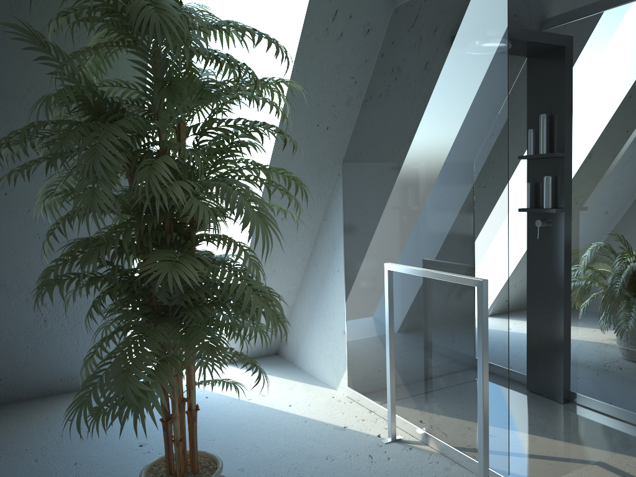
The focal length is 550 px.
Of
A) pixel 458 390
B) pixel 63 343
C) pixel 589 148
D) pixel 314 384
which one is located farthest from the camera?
pixel 314 384

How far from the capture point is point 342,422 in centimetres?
288

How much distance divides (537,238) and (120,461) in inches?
95.1

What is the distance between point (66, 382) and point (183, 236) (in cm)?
219

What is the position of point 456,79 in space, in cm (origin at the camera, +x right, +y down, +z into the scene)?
(57, -65, 227)

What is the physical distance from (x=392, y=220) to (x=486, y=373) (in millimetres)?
922

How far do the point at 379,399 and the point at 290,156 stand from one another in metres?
1.38

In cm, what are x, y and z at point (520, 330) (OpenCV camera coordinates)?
(123, 56, 334)

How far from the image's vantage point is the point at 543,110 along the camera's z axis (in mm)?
3021

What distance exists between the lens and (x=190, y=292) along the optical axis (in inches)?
66.0

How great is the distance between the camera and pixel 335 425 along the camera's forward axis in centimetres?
285

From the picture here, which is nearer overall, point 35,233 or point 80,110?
point 80,110

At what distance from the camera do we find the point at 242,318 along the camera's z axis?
1631 millimetres

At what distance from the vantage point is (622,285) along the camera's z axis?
275 cm

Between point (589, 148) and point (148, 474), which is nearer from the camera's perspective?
point (148, 474)

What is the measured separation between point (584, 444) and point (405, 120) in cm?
172

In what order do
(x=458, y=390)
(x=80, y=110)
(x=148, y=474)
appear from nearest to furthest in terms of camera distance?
(x=80, y=110) → (x=148, y=474) → (x=458, y=390)

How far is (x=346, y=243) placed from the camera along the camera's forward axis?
3.13 metres

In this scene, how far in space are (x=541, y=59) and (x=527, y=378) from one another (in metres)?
1.82

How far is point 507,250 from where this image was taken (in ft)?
6.85

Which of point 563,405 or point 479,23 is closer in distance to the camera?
point 479,23

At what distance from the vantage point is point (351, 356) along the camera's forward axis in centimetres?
317

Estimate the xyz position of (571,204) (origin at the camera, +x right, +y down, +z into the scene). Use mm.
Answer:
(1368, -186, 2970)
